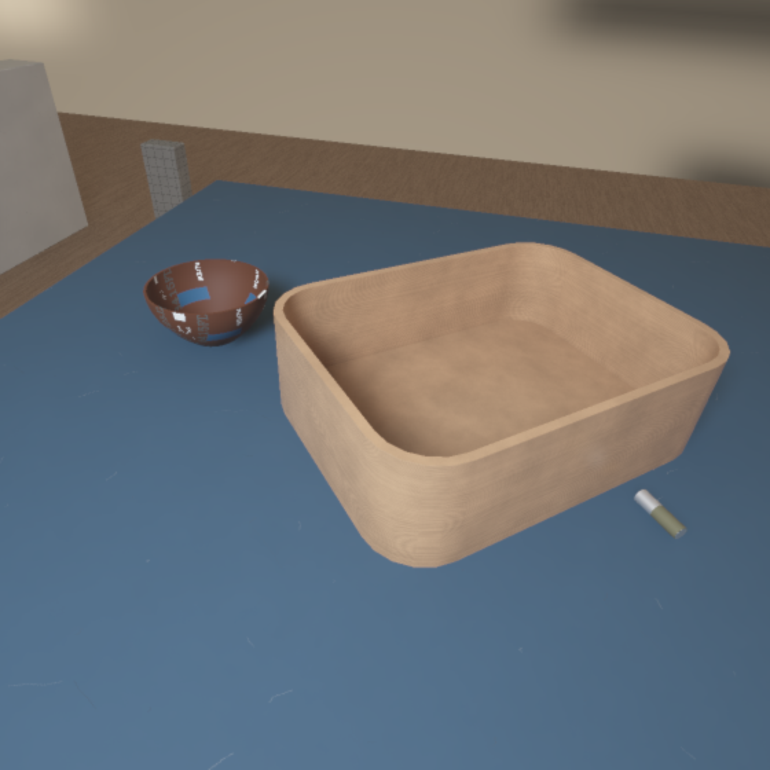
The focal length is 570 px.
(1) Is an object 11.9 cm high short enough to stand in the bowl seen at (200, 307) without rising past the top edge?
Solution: no
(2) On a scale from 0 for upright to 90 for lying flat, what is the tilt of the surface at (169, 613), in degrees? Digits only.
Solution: 90
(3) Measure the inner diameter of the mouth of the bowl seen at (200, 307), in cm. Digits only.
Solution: 14.4
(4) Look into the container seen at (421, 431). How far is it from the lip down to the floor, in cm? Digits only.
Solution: 11.0
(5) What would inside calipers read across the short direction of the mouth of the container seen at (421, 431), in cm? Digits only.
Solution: 28.7
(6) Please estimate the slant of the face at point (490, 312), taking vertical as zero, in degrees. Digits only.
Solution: 0
